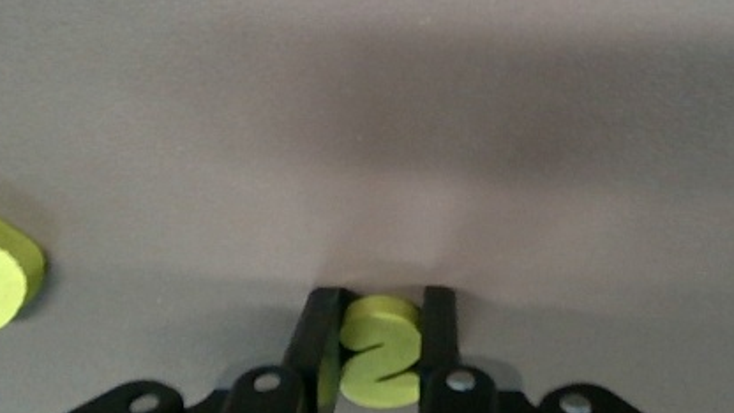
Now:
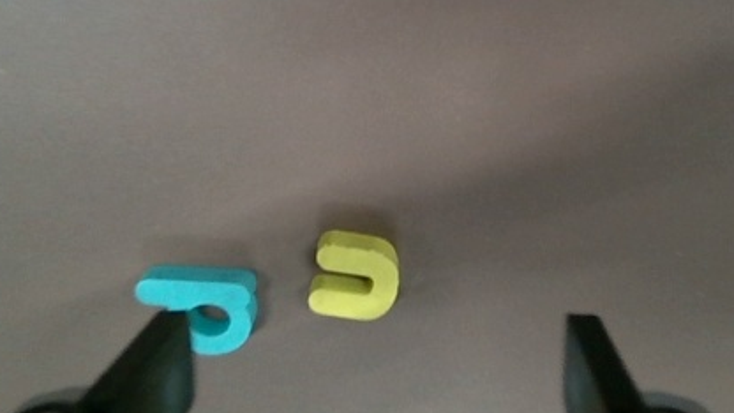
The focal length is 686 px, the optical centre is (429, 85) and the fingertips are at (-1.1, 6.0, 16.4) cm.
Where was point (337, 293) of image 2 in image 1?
out of view
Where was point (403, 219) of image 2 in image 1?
[69, 231]
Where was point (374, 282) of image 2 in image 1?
out of view
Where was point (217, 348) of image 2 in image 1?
out of view
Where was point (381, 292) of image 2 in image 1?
out of view
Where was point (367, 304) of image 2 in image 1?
out of view
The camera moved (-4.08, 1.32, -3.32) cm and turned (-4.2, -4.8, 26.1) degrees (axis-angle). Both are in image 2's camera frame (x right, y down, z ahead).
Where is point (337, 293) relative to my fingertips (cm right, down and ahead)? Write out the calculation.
Same point in image 1: out of view, so can't triangulate
Depth ≈ 19.1 cm
Right of the camera = (x - centre x) * depth / focal length = (337 - 429) * 19.1 / 686 = -2.6 cm
Down from the camera = (y - centre y) * depth / focal length = (293 - 85) * 19.1 / 686 = 5.8 cm
Offset = (right, down, depth) - fingertips = (-2.6, 5.8, 19.1) - (-1.1, 6.0, 16.4) = (-1.5, -0.2, 2.7) cm
Would closing now pinch that exact spot? no
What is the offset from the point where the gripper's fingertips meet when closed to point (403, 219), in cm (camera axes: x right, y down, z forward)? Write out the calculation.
Same point in image 1: (69, 231)
Lens distortion: small
With the camera's turn undone = (69, 231) rotated by (4.2, 4.8, -26.1) degrees = (227, 299)
Disparity in x = 227 - 403 = -176 px
Pixels from centre = 227 - 429 = -202 px
Depth = (focal length * move right - pixels from centre * move ahead) / disparity = (686 * (-4.08) - (-202) * (-3.32)) / (-176) = (-2798.88 - 670.64) / (-176) = -3469.52 / (-176) = 19.7 cm
Right of the camera = (x - centre x) * depth / focal length = (403 - 429) * 19.7 / 686 = -0.7 cm
Down from the camera = (y - centre y) * depth / focal length = (219 - 85) * 19.7 / 686 = 3.8 cm
Offset = (right, down, depth) - fingertips = (-0.7, 3.8, 19.7) - (-1.1, 6.0, 16.4) = (0.4, -2.2, 3.3) cm
Would closing now pinch that exact spot? no
